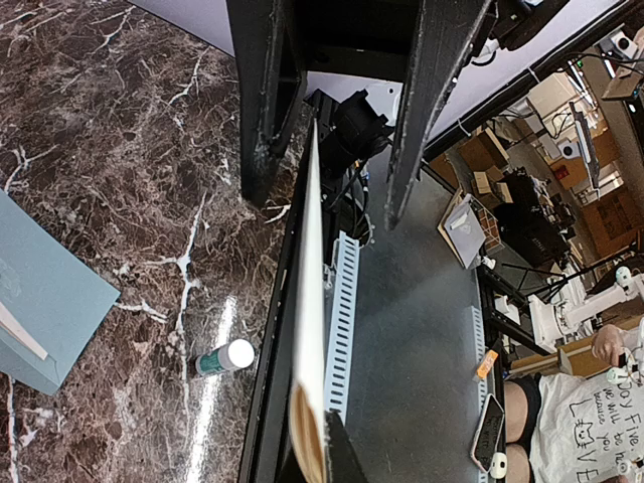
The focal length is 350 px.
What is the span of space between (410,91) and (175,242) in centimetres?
32.8

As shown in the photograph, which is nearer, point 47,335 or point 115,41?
point 47,335

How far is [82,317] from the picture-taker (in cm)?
26.3

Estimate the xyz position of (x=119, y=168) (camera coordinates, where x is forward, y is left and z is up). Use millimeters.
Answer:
(350, 225, 86)

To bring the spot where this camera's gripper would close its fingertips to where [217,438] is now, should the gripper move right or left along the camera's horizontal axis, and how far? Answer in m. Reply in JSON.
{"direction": "left", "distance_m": 0.096}

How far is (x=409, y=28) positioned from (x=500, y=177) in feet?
12.326

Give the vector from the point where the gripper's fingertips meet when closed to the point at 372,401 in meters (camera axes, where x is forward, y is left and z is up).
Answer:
(0.328, -0.076, -0.156)

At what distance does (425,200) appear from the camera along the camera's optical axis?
739 millimetres

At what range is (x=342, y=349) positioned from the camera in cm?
43.0

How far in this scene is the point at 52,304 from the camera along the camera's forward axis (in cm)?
25.0

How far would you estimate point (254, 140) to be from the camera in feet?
0.318

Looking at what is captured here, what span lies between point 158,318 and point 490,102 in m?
0.722

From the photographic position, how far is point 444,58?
0.081 m

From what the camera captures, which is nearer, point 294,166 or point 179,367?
point 179,367

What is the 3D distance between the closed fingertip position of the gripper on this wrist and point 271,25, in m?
0.119

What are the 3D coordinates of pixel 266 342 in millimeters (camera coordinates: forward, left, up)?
(373, 53, -111)

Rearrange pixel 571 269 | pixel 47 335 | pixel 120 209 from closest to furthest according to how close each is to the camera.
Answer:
pixel 47 335 → pixel 120 209 → pixel 571 269

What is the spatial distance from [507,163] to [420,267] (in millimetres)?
3314

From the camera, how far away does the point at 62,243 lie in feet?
0.916

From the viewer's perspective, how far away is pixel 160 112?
1.373 feet

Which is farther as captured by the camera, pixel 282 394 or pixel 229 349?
pixel 282 394

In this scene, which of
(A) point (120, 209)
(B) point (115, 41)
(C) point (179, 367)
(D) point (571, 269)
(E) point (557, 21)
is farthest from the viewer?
(D) point (571, 269)

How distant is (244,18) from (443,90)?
62 mm

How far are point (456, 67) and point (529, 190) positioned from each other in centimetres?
369.0

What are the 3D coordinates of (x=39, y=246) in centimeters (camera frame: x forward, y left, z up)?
(26.0, 26.3, -0.3)

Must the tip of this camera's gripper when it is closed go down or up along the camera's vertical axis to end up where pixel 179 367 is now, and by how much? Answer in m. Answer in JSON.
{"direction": "down", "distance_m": 0.067}

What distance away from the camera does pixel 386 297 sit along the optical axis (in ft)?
1.720
